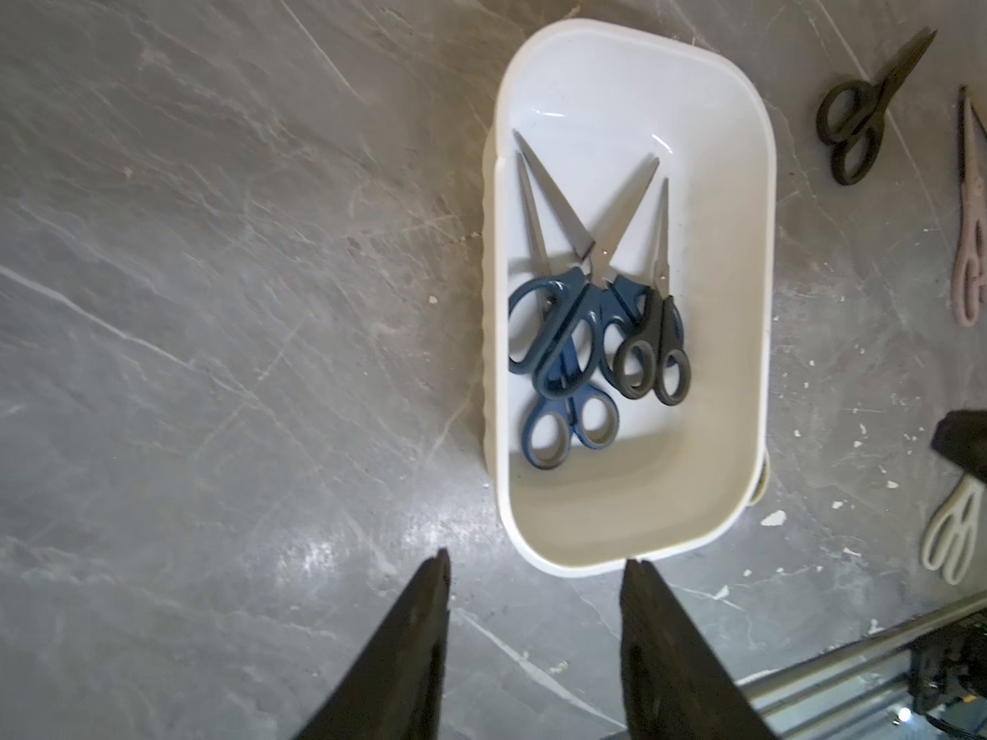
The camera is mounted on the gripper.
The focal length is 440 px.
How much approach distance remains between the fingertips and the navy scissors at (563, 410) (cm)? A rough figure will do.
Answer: Approx. 16 cm.
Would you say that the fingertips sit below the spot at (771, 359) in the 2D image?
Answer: Yes.
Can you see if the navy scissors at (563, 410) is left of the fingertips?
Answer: No.
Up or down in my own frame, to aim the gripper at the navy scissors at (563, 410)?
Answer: Down.
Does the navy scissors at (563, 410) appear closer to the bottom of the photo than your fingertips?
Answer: No.
